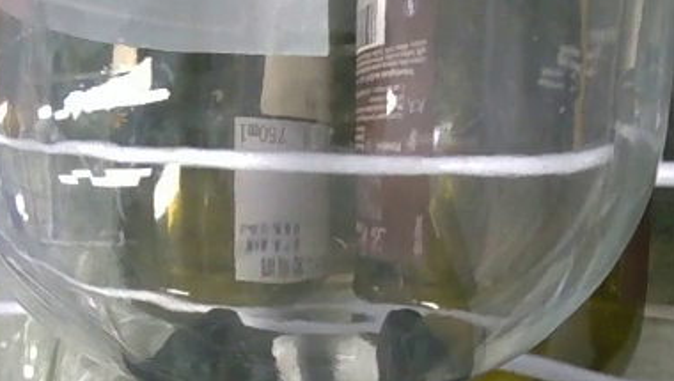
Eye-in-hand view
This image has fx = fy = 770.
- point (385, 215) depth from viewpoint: 9.8cm
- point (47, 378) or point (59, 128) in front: point (59, 128)
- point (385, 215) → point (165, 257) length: 2.9cm
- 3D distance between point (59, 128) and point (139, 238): 1.9cm
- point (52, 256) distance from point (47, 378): 26.0cm
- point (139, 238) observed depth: 9.9cm
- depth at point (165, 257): 9.8cm
